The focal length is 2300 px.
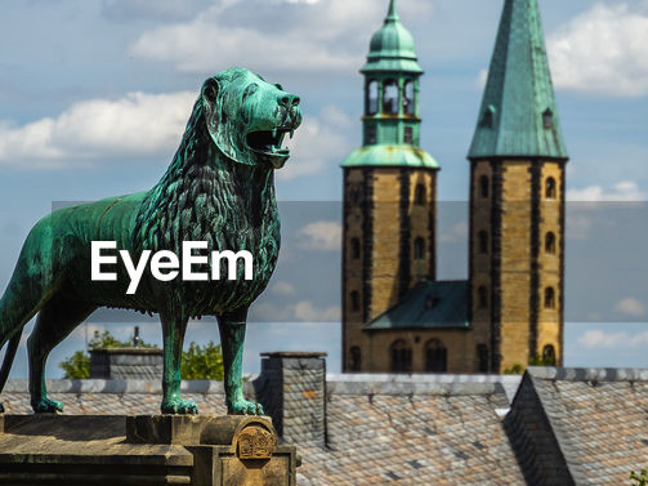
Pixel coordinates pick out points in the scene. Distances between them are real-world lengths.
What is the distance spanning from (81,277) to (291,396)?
90.2 feet

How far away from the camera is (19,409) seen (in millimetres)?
28445

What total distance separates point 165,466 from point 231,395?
38.5 inches

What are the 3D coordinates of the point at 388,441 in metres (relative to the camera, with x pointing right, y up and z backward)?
(1.11, -3.42, -39.55)

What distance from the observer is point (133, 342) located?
50.7 metres

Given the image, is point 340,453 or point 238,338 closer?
point 238,338

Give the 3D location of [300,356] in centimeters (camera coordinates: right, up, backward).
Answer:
(-39, -190, -3852)

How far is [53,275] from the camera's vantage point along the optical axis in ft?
36.3

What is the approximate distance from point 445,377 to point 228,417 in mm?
32984

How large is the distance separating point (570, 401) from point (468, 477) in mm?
2726

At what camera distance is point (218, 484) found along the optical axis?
9.55 metres

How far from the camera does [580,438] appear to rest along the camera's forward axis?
3996cm

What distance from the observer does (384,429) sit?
3977 cm

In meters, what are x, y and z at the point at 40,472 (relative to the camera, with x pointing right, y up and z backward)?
(-1.26, -1.02, -10.19)

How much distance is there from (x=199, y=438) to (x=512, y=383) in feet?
117

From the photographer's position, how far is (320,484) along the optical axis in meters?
37.8

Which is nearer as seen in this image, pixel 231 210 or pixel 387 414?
pixel 231 210

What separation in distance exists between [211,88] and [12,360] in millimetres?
1989

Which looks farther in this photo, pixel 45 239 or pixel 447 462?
pixel 447 462

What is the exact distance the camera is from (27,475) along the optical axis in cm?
1027

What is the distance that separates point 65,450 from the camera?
10.1 m
